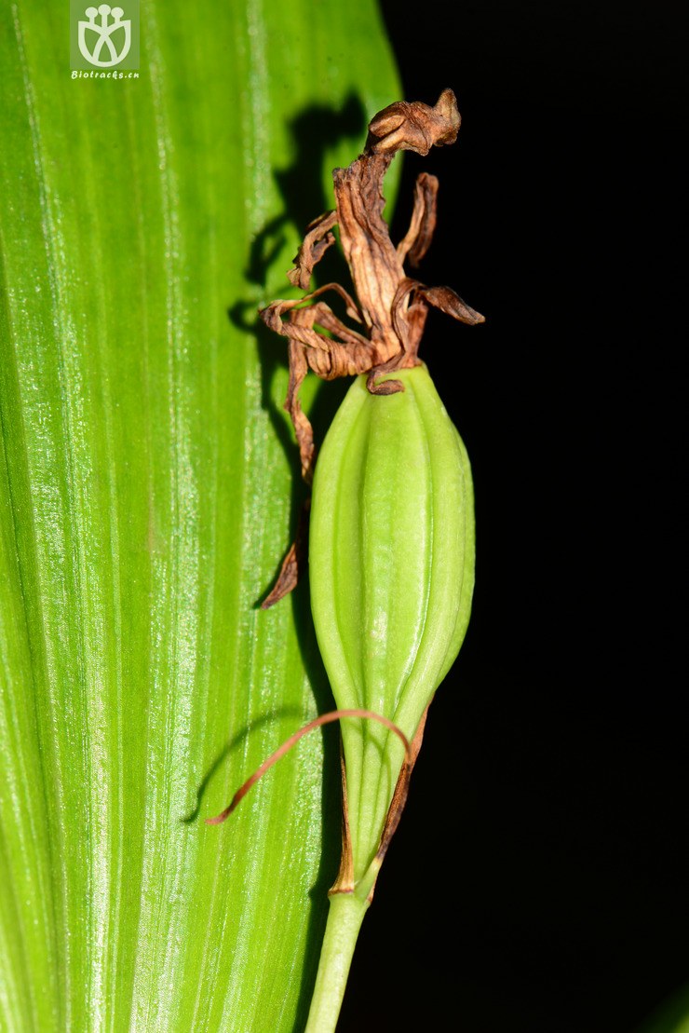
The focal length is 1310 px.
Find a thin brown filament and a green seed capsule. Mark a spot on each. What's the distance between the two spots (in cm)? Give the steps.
Thin brown filament: pixel (293, 741), depth ≈ 8.8 cm
Green seed capsule: pixel (387, 577), depth ≈ 9.0 cm
Difference across the image ≈ 1.3 cm
Depth difference = 9.0 − 8.8 = 0.2 cm
Distance = √(difference across the image² + depth difference²) = √(1.3² + 0.2²) = 1.3 cm
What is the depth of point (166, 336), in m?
0.09
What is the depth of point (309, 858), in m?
0.10
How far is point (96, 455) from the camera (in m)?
0.09
